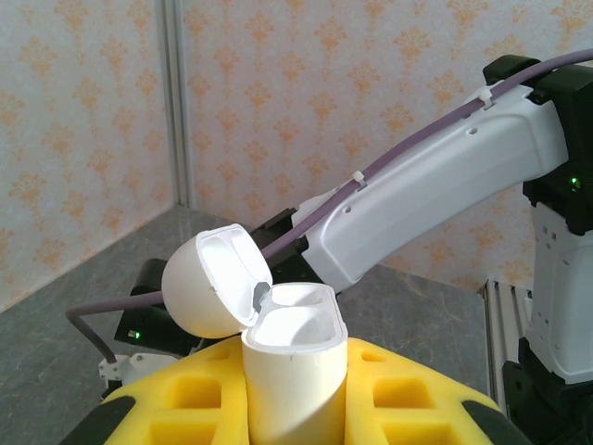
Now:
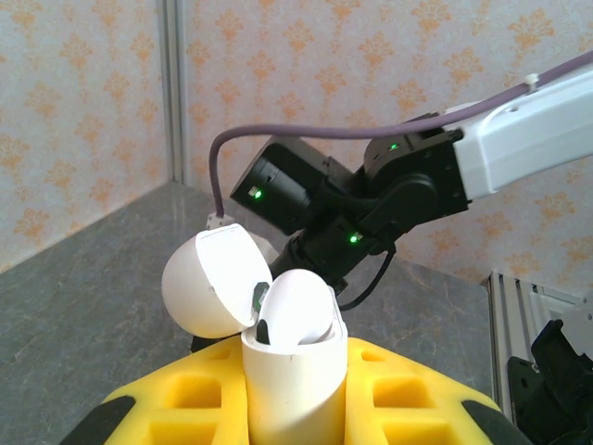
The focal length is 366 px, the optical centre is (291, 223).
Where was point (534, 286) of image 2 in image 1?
[529, 291]
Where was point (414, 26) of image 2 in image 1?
[397, 53]
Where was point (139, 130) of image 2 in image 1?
[146, 158]
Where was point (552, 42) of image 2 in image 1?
hidden
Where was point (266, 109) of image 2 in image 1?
[264, 134]
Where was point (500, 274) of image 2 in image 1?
[496, 282]
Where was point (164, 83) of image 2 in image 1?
[168, 114]
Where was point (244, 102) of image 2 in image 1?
[243, 128]
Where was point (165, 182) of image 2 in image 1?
[171, 206]
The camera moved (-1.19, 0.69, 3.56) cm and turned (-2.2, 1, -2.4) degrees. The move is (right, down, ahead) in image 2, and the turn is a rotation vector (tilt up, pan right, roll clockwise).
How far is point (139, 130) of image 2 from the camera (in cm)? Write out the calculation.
In image 1: (146, 158)
Lens distortion: small
Corrected for the turn = (146, 158) rotated by (2.2, -1, 2.4) degrees = (141, 137)
Shift in y = 137 - 130 = 7 px, too small to triangulate
Depth by eye ≈ 74.9 cm
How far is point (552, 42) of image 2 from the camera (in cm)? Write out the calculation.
In image 1: hidden, so can't triangulate
Depth by eye ≈ 51.5 cm
